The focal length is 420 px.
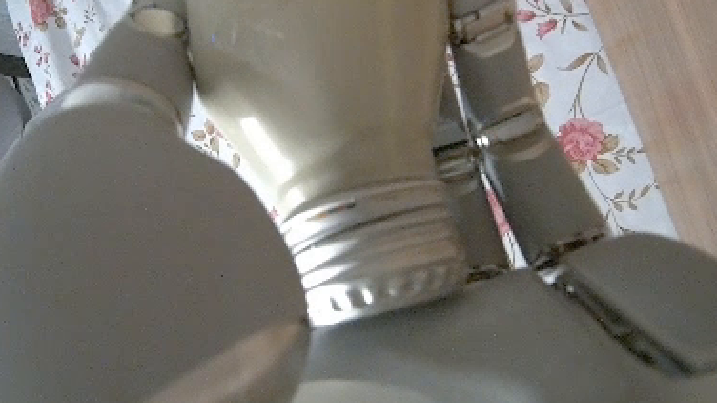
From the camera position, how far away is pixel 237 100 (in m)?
0.081

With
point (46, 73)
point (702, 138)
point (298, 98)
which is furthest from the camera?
point (46, 73)

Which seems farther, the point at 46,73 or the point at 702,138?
the point at 46,73

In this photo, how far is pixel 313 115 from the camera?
0.079 meters

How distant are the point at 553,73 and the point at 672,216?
181mm

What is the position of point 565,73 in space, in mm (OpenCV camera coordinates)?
(227, -132, 504)

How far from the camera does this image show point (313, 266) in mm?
78

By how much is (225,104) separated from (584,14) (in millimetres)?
521

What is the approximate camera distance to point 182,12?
0.280 ft

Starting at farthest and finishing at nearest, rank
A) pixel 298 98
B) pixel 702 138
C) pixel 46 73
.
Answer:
pixel 46 73 → pixel 702 138 → pixel 298 98

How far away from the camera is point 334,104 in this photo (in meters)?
0.079

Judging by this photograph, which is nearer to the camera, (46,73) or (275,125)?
(275,125)

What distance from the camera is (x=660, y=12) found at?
1.119 feet

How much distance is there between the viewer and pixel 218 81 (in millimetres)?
82

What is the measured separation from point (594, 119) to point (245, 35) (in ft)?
1.667

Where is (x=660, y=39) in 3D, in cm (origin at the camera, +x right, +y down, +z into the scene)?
(23.0, -11.6, 35.8)

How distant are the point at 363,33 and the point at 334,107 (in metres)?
0.013

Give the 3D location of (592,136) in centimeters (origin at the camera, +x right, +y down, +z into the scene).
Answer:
(25.3, -6.7, 50.4)

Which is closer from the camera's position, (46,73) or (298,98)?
(298,98)

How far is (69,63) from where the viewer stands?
2.339ft

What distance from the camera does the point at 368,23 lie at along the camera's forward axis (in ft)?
0.256

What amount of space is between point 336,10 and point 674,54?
368mm
